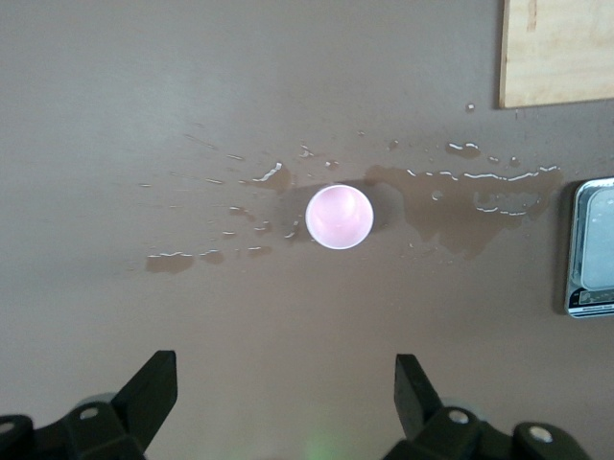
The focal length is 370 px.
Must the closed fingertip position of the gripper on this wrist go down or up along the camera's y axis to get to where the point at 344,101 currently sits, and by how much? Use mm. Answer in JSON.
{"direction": "up", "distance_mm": 232}

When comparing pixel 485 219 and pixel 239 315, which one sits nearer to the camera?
pixel 485 219

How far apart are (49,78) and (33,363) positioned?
0.444m

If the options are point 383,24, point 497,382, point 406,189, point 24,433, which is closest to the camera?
point 24,433

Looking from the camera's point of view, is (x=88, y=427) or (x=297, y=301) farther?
(x=297, y=301)

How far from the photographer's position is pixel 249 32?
1.475 feet

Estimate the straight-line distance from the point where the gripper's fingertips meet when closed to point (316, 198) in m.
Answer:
0.333

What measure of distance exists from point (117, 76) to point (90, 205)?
0.179 meters

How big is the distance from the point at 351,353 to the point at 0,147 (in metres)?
0.574

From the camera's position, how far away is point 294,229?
52.5cm

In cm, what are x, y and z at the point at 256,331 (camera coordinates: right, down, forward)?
(-8.3, 15.0, 57.5)

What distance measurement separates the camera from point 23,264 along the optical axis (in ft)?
1.783

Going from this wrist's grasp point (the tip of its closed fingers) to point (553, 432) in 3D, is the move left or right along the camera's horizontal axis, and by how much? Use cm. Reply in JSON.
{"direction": "right", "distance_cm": 7.3}

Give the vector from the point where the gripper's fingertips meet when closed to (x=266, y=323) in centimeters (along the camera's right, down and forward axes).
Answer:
(-5.7, 7.5, 40.6)

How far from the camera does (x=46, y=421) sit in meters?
0.631

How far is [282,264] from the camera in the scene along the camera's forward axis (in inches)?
21.30

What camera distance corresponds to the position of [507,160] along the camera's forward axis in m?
0.493

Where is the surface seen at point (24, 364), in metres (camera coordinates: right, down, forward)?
(-0.462, 0.211, 0.597)

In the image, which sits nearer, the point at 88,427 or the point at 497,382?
the point at 88,427

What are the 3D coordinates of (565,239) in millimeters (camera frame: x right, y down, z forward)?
(364, 7, 526)

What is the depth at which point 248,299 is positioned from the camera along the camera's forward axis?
1.831 ft

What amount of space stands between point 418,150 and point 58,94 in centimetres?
47.2

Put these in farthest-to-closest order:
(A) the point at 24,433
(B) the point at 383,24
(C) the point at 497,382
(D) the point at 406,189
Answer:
1. (C) the point at 497,382
2. (D) the point at 406,189
3. (B) the point at 383,24
4. (A) the point at 24,433

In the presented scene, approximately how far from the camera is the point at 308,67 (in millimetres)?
461

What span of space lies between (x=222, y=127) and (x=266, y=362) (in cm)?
36.3

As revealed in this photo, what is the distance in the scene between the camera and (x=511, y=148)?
19.23 inches

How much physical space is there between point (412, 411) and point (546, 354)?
1.925ft
